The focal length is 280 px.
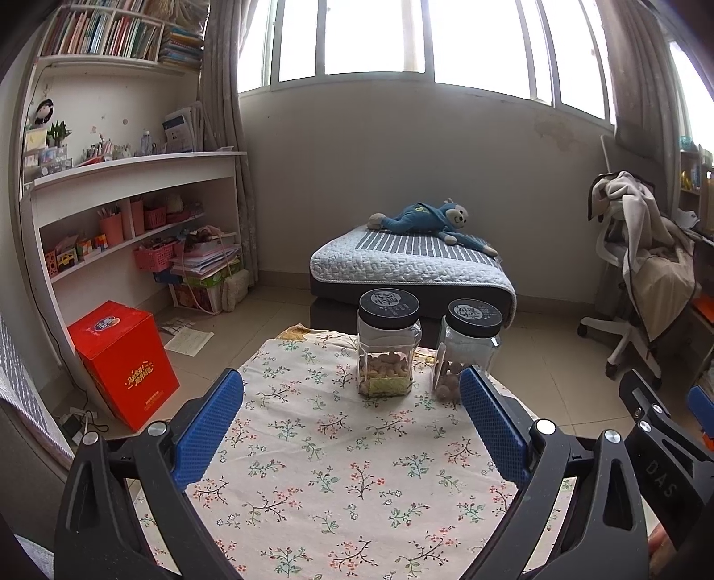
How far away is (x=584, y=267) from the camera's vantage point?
3.488 feet

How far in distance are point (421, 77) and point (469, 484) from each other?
4.567 ft

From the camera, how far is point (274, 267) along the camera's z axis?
146.3 cm

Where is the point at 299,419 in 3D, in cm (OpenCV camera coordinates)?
(-8.4, 19.8, 40.3)

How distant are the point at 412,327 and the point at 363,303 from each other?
0.081 meters

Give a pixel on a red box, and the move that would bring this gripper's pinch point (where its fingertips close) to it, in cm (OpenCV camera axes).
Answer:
[122,361], offset (-62.6, 14.5, 41.2)

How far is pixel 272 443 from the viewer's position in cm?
35.8

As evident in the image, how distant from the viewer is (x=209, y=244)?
1.104 metres

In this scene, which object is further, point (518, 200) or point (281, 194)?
point (281, 194)

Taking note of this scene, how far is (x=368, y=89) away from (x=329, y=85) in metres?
0.190

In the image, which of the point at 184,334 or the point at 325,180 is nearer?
the point at 184,334

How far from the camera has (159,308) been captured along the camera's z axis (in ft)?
4.011

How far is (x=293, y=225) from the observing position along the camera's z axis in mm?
1344

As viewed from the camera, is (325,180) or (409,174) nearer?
(409,174)

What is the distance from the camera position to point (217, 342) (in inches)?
40.15

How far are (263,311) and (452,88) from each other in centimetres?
136.0

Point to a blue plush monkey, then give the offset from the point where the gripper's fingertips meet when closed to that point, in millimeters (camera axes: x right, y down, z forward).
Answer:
[423,219], offset (258, -307, 806)

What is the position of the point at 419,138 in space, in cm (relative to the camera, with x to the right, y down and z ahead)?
(30.0, -69.0, 104.8)

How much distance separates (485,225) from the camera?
113.8cm

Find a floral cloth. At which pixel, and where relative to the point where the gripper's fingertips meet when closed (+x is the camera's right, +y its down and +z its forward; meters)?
[338, 473], offset (-0.017, 0.207, 0.188)
